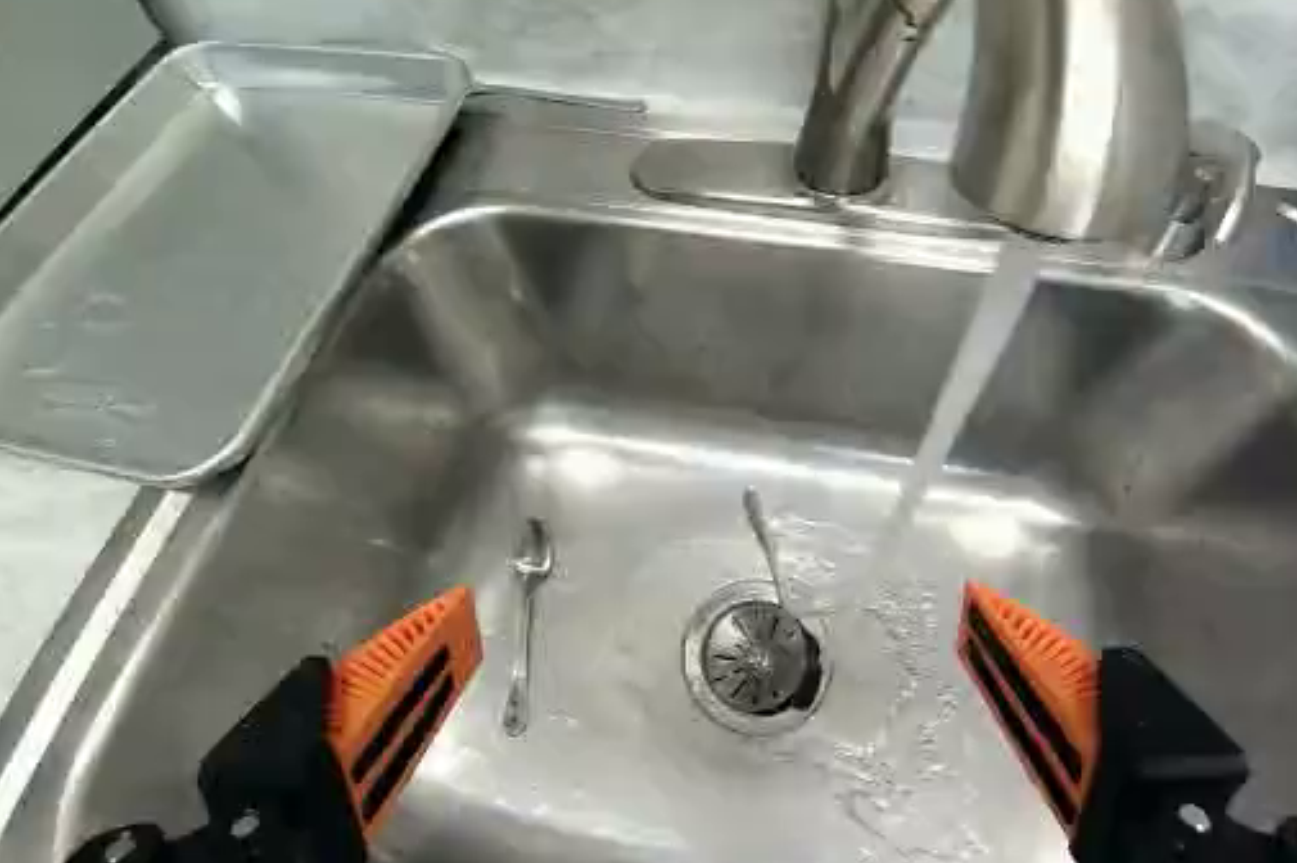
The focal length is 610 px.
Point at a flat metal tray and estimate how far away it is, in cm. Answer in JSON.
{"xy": [193, 268], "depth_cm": 36.5}
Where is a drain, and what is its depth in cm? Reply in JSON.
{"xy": [751, 658], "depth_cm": 47.2}
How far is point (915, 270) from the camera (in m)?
0.373
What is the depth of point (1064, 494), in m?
0.478
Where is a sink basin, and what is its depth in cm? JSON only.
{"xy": [604, 805], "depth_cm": 42.8}
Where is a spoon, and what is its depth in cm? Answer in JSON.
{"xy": [535, 558], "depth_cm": 49.0}
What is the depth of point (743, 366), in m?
0.459
